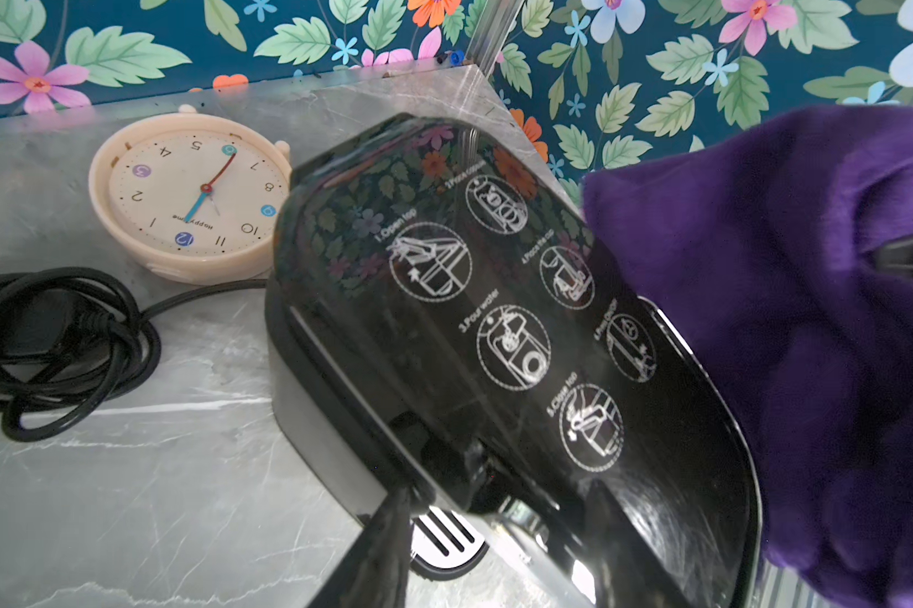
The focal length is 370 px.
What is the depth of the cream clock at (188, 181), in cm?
28.3
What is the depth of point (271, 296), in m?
0.111
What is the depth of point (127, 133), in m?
0.268
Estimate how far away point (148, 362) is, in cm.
24.8
